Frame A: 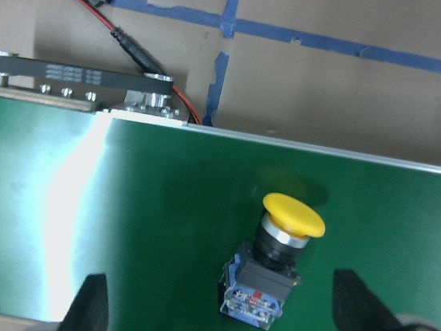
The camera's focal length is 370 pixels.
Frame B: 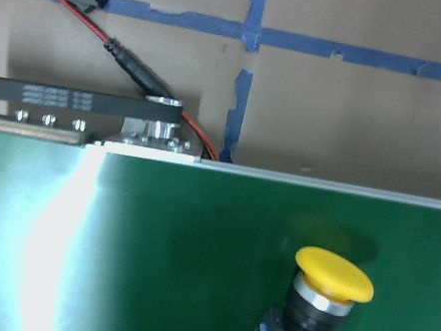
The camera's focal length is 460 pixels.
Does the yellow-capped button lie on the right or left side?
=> right
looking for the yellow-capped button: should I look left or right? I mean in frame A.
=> right
